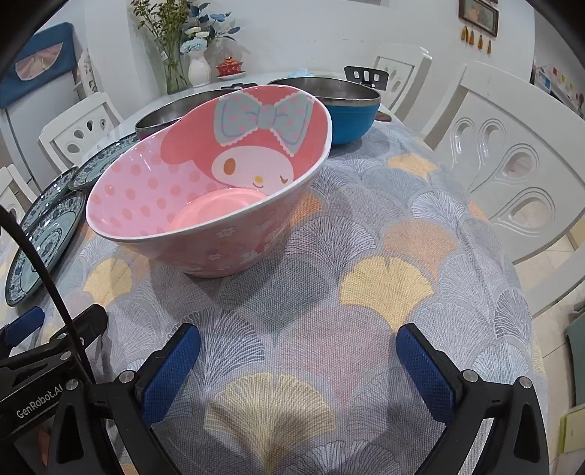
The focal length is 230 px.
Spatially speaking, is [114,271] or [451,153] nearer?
[114,271]

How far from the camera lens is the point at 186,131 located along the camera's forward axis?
0.152 m

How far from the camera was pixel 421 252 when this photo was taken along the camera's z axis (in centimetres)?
13.1

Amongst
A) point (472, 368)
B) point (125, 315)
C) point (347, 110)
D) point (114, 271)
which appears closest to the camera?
point (472, 368)

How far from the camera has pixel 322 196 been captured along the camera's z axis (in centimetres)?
17.0

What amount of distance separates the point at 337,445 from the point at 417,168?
22.9 cm

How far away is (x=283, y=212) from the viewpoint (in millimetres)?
89

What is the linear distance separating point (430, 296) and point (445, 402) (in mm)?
71

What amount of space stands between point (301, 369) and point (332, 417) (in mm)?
27

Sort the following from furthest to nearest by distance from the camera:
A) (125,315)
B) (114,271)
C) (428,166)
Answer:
(428,166), (114,271), (125,315)

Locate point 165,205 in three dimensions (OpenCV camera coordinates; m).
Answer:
(-0.093, -0.025, 0.150)

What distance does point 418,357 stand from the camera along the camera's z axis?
2.92 inches

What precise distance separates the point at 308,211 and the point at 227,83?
0.807 m

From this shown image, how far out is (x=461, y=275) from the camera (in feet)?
0.384

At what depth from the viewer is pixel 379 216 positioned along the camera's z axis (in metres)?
0.153

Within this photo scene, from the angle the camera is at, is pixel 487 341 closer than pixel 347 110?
Yes

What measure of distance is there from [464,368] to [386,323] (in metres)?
0.053

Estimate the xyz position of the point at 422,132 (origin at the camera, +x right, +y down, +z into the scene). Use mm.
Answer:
(243, -207, 358)

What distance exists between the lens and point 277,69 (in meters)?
0.785

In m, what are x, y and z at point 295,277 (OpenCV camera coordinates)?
(0.002, 0.021, 0.125)

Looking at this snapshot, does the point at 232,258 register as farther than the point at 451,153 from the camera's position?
No

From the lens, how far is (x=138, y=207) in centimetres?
12.7

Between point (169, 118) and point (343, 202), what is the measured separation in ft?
0.763
